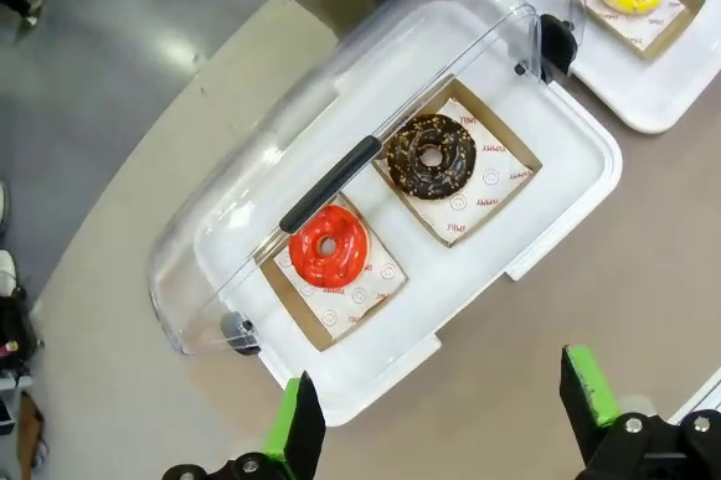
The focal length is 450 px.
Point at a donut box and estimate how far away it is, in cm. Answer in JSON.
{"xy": [505, 164], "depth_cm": 46.5}
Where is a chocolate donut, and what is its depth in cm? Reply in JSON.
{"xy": [431, 130], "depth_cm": 46.4}
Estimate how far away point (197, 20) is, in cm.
171.7
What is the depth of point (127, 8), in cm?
188.0
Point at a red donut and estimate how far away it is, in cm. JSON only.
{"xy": [329, 248], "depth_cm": 49.6}
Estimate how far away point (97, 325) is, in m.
1.74
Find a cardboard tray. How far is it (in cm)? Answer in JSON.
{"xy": [456, 89], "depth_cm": 47.3}
